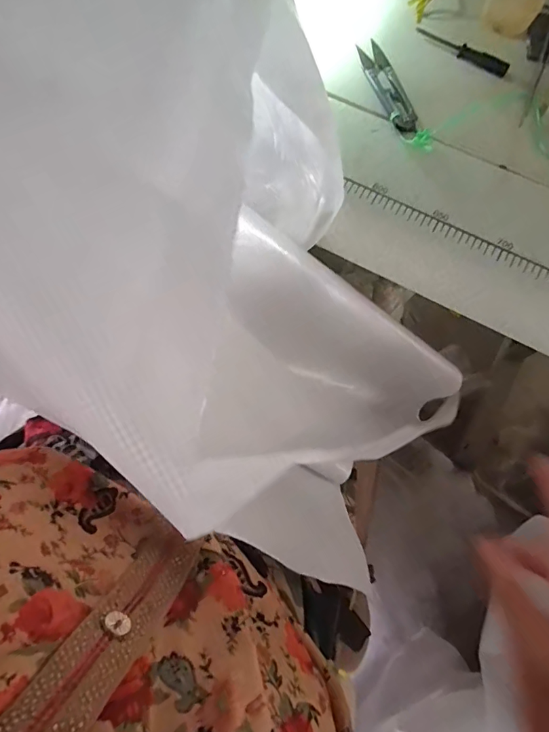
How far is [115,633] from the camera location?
0.20m

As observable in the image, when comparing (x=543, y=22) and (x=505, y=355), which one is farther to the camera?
(x=505, y=355)

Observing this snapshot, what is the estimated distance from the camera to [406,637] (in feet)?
2.13

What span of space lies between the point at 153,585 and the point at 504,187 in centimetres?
36.1

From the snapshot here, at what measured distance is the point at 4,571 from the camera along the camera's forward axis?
0.636 ft

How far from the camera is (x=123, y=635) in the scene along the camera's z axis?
0.647ft

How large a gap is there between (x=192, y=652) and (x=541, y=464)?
0.692 ft

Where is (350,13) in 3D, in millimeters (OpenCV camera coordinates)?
(76, -351, 433)

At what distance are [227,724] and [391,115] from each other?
0.39 meters

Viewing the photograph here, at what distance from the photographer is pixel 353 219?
12.72 inches

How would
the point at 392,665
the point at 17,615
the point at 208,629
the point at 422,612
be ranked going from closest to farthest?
the point at 17,615 < the point at 208,629 < the point at 392,665 < the point at 422,612

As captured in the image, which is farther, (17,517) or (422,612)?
(422,612)

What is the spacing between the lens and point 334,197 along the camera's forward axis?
1.033 ft

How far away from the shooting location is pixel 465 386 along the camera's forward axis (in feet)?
2.90

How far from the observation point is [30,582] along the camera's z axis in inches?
7.70

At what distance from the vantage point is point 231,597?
228 millimetres

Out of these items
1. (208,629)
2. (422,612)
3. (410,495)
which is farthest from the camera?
(410,495)

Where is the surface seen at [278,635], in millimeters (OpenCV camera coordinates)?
(3, 147, 236)

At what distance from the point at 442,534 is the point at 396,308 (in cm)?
48.5

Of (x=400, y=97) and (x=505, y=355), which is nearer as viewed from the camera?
(x=400, y=97)

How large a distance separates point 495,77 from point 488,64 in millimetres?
12

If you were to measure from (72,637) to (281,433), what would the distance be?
25.5 centimetres

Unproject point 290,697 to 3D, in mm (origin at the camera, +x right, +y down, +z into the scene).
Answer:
(8, 162, 211)
